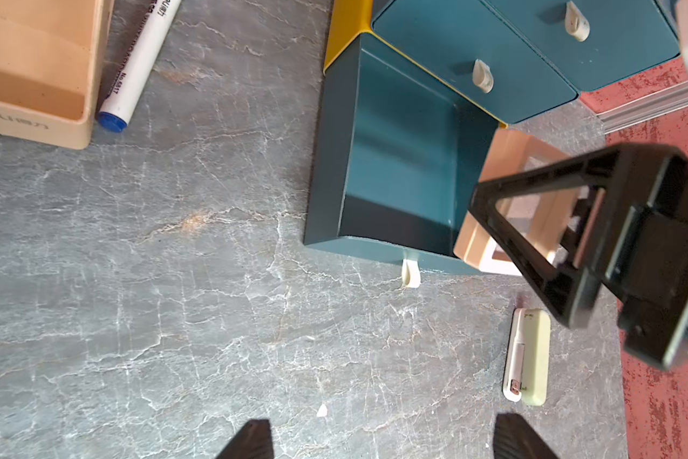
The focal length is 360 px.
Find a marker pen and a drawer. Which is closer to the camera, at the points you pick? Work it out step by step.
Marker pen: at (120, 105), depth ~ 22.6 cm
Drawer: at (440, 24), depth ~ 27.4 cm
Depths: 22.6 < 27.4
Answer: marker pen
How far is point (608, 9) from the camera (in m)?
0.246
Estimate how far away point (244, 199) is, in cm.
28.0
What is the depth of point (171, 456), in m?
0.230
